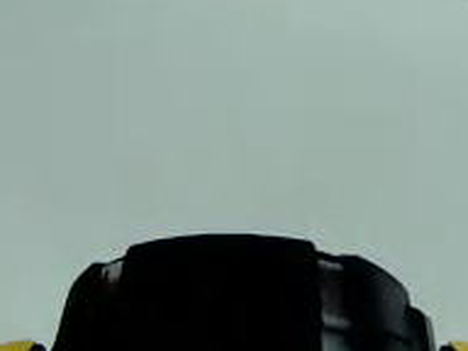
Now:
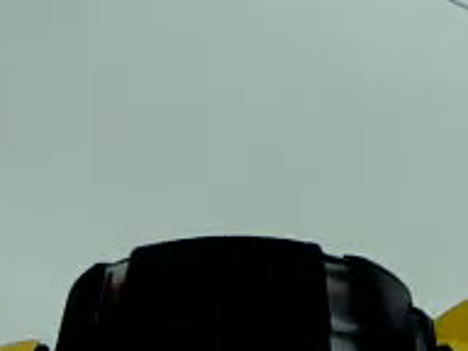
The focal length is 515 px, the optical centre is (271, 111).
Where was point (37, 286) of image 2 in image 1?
[49, 296]
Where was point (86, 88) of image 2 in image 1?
[98, 104]
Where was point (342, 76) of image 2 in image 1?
[360, 74]
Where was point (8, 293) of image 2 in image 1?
[21, 304]
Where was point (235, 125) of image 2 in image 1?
[249, 129]
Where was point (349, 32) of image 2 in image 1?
[367, 30]
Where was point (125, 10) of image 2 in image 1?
[137, 26]
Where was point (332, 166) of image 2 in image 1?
[351, 164]
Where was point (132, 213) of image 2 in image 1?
[144, 221]
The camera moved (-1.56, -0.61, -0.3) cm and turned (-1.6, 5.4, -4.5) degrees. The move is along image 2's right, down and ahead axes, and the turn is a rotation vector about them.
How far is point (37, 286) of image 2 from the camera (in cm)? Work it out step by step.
Match in image 1: (49, 296)
Lens distortion: too large to triangulate
Depth ≈ 14.7 cm
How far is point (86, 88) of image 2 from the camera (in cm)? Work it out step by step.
Match in image 1: (98, 104)
Lens distortion: too large to triangulate
Depth ≈ 21.5 cm
